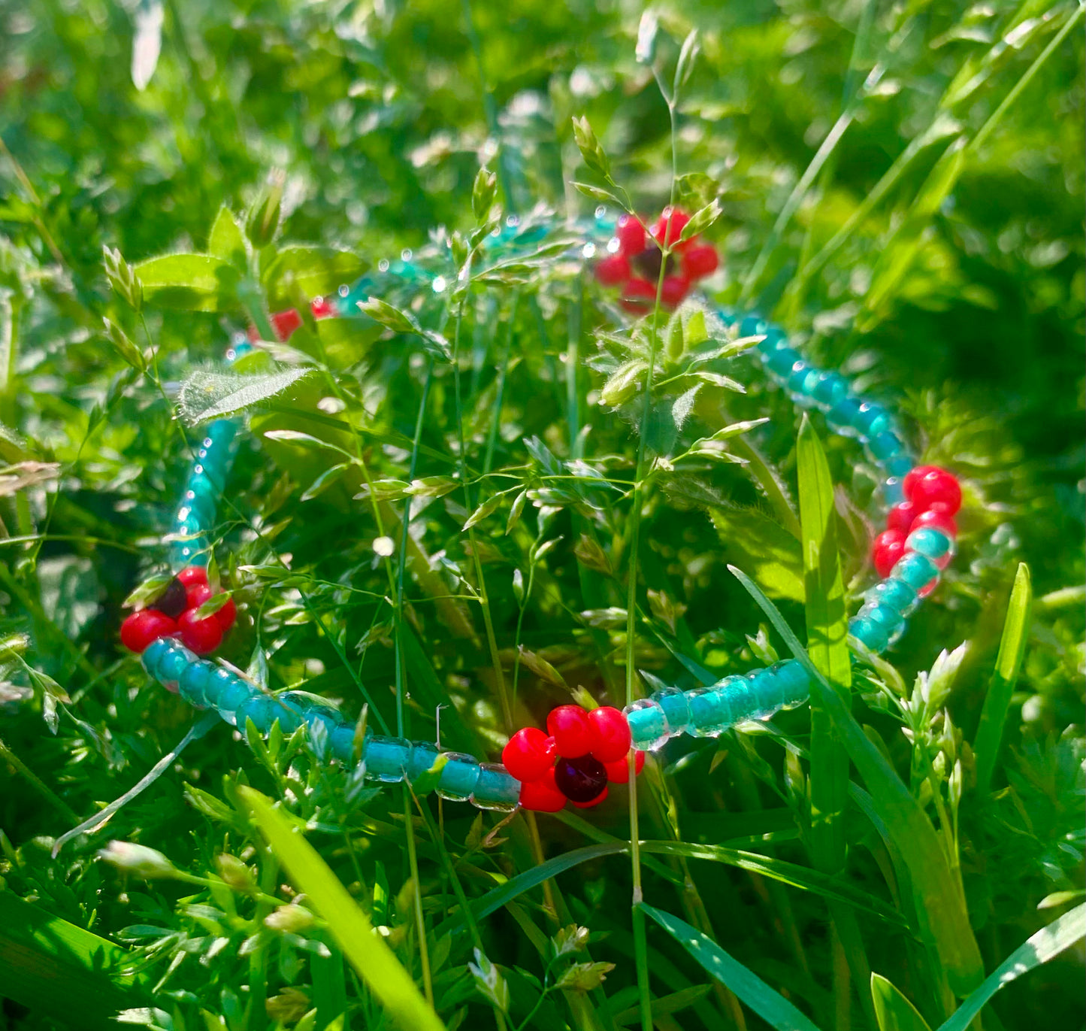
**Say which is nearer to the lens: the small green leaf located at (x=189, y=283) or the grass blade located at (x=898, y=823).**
The grass blade is in front.

